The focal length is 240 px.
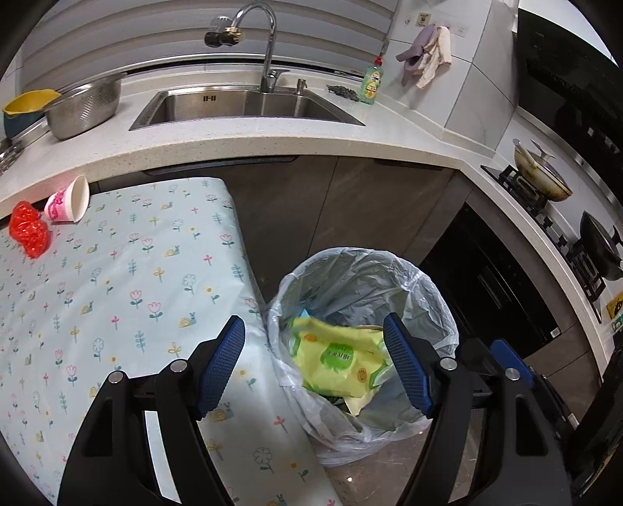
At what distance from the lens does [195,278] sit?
24.5 centimetres

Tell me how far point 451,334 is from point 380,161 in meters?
0.44

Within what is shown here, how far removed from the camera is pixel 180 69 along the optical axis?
579 millimetres

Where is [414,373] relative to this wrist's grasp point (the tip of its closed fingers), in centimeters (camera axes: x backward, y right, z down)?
(5.3, 3.9, 1.1)

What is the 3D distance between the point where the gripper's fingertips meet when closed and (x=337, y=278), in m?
0.23

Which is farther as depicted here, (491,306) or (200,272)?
(491,306)

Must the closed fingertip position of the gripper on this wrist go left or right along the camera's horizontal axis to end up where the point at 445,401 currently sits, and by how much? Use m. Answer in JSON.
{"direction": "right", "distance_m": 0.042}

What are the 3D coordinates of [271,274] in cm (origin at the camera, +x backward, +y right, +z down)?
(-73.9, -12.9, 6.6)

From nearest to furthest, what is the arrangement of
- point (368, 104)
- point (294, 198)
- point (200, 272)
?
point (200, 272)
point (294, 198)
point (368, 104)

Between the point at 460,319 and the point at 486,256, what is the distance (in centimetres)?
28.9

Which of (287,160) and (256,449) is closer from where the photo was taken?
(256,449)

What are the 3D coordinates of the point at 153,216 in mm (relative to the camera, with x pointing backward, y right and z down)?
(-291, -231, -53)

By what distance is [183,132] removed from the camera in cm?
34.5

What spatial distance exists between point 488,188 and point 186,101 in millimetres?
1045

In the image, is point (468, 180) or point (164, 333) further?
point (468, 180)

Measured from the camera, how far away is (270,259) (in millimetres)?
680

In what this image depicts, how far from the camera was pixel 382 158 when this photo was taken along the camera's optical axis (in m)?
0.53

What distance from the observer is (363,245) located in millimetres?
839

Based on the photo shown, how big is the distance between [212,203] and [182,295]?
0.16m

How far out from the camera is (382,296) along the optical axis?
376 millimetres

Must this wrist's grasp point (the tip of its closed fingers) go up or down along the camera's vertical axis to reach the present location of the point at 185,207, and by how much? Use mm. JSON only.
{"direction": "up", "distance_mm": 102}

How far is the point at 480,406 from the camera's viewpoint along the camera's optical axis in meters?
0.06

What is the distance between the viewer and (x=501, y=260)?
61.9 cm

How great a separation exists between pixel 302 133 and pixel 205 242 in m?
0.28

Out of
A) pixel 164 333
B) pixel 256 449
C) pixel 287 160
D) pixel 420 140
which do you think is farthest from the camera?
pixel 420 140

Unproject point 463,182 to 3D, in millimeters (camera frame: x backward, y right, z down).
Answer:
(-701, 532, -248)

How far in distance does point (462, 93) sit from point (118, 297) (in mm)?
1057
